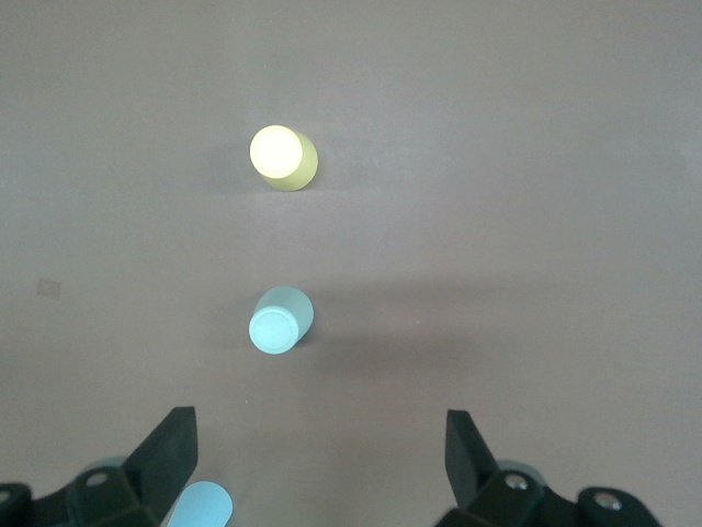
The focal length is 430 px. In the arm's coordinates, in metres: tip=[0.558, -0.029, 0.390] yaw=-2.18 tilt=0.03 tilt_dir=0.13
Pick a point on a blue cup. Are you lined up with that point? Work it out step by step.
Blue cup: pixel (283, 313)
Going straight down, the gripper lands at: (349, 283)
Offset right in the picture ≈ -0.072 m
Offset up in the picture ≈ -0.021 m
Picture right, in the arm's axes = (cos(yaw), sin(yaw)) = (cos(-2.18), sin(-2.18)) = (-0.572, -0.820)
Picture up, in the arm's axes = (-sin(yaw), cos(yaw)) = (0.820, -0.572)
Move = offset right × picture right + offset up × picture up = -0.072 × (-0.572, -0.820) + (-0.021) × (0.820, -0.572) = (0.024, 0.071) m
Goal = tip + move = (0.558, -0.029) + (0.024, 0.071) = (0.582, 0.042) m
Distance to move = √(0.024² + 0.071²) = 0.075 m
Lined up (within 0.02 m)? 0.075 ≥ 0.02, so no
